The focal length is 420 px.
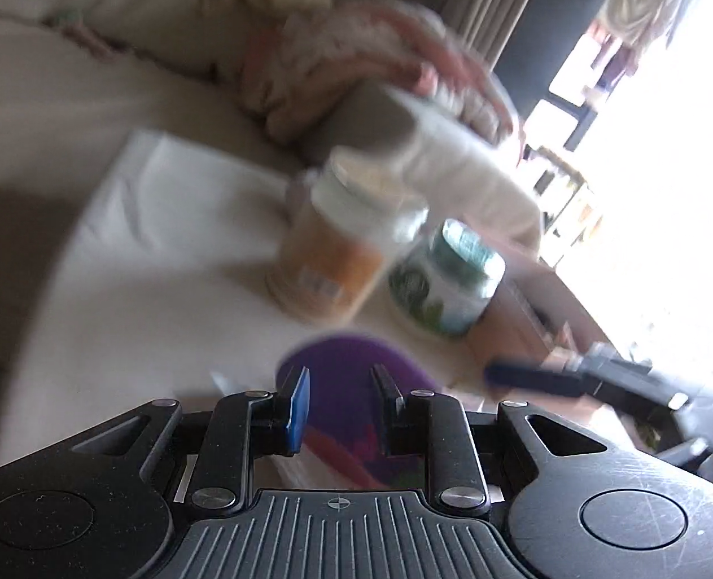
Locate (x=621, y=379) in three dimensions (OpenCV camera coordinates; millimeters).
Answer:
(138, 48, 185)

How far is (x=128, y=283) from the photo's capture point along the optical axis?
8.82 inches

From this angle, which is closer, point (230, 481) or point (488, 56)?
point (230, 481)

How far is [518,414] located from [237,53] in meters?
0.96

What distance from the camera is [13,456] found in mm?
118

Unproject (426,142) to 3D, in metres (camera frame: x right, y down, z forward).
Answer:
(0.079, -0.164, 0.449)

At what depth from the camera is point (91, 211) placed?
0.807ft

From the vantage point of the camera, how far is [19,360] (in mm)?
149

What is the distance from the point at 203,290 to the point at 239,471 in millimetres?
206

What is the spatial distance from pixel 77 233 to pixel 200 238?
9.3 centimetres

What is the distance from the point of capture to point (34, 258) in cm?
38.3

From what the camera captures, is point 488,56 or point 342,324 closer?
point 342,324

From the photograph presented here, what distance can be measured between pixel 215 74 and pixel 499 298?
0.81 meters

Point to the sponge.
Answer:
[336, 369]

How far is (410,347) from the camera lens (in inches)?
13.09

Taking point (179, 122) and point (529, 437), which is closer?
point (529, 437)

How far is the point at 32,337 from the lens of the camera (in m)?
0.16

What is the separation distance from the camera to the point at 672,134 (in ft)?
6.40
